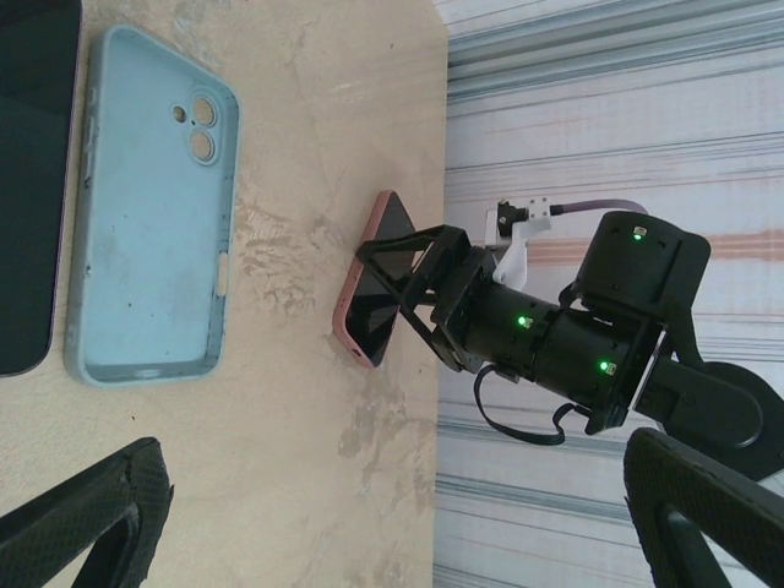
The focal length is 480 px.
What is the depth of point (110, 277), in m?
0.198
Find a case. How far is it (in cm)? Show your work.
Location: (159, 159)
Edge pixels: (140, 381), (169, 48)
Size in the image = √((169 − 140)² + (381 − 48)²) = 334 px
Physical size ≈ 15.1 cm
Distance from the camera = focal length × physical size ÷ size in the image = 480 × 15.1 ÷ 334 = 21.7 cm
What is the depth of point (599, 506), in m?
0.542
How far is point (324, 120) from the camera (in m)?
0.344
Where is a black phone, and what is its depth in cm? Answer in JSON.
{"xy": [39, 30], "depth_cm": 16.7}
